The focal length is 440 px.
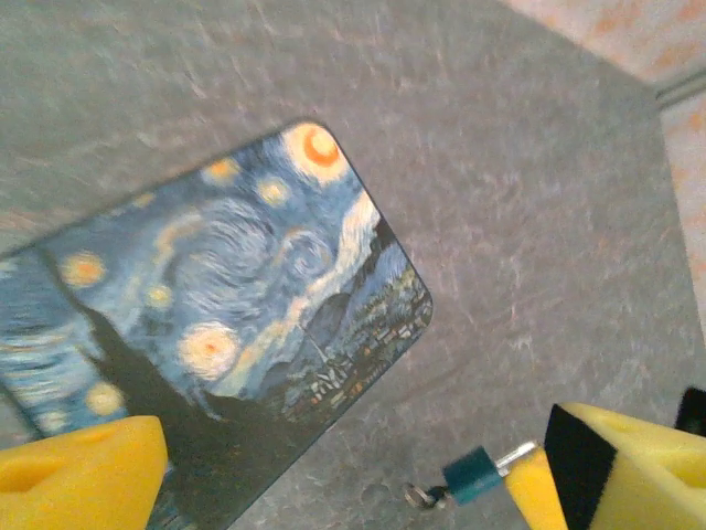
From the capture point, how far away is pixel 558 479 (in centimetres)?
8.9

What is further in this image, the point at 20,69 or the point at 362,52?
the point at 362,52

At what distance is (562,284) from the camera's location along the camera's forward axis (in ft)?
1.393

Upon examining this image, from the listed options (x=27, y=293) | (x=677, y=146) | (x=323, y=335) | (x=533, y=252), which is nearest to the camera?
(x=27, y=293)

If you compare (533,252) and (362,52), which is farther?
(533,252)

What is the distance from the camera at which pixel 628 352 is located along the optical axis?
46.1 centimetres

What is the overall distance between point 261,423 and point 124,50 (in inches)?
9.03

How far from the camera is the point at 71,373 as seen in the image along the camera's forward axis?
150mm

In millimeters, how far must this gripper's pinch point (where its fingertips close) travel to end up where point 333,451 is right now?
197

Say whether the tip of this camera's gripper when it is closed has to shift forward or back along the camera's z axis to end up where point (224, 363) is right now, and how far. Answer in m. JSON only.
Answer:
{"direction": "forward", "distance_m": 0.084}

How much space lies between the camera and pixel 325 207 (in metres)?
0.216

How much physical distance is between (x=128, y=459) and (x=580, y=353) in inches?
17.06

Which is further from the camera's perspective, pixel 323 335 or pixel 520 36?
pixel 520 36

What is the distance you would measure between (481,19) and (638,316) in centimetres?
36.7

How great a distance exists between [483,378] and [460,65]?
0.289m

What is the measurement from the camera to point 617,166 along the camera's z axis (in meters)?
0.529

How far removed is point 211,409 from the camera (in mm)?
171

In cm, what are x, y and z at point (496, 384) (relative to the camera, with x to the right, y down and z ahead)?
(12.3, 9.7, 35.5)

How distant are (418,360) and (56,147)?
0.262m

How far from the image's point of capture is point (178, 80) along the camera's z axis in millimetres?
268

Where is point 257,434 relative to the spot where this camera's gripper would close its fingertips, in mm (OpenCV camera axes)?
(-38, 35, 85)

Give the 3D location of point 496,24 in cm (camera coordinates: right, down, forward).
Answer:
(15.9, -25.6, 45.7)

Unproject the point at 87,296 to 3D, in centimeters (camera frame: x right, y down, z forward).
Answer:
(-9.5, 1.1, 15.7)

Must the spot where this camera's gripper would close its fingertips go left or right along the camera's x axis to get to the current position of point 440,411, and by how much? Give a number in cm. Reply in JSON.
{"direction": "right", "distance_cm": 6.8}

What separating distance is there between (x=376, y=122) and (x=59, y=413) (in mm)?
285

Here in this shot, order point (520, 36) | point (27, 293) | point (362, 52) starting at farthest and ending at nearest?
point (520, 36) > point (362, 52) > point (27, 293)

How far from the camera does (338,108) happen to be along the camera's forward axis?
0.327m
